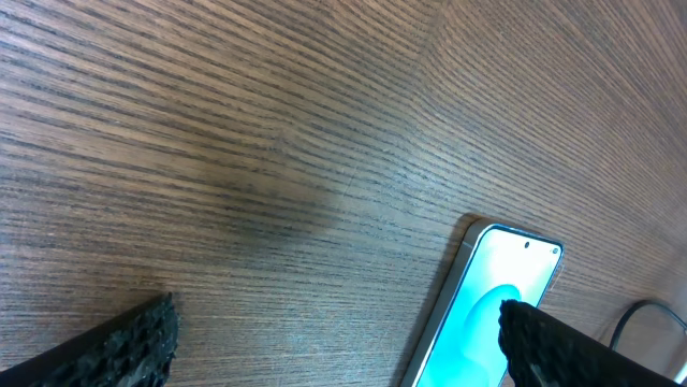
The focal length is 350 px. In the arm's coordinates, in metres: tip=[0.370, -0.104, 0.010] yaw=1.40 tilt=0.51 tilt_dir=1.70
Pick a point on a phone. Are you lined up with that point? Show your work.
Phone: at (507, 262)
Spot straight below the gripper: (306, 275)
Offset right in the image ≈ 0.094 m
Offset up in the image ≈ -0.015 m (measured parallel to the ground, though from here the point appears above the landing spot)
Image right, in the arm's axes = (cos(yaw), sin(yaw)) = (cos(1.40), sin(1.40)) = (0.170, 0.985)
Image up, in the arm's axes = (-sin(yaw), cos(yaw)) = (-0.985, 0.170)
Move = offset right × image right + offset up × image up = 0.094 × (0.170, 0.985) + (-0.015) × (-0.985, 0.170) = (0.031, 0.090) m
New position = tip + move = (0.370, -0.104) + (0.031, 0.090) = (0.401, -0.014) m
Distance to move = √(0.031² + 0.090²) = 0.095 m
Lined up (within 0.02 m)? 0.095 ≥ 0.02, so no
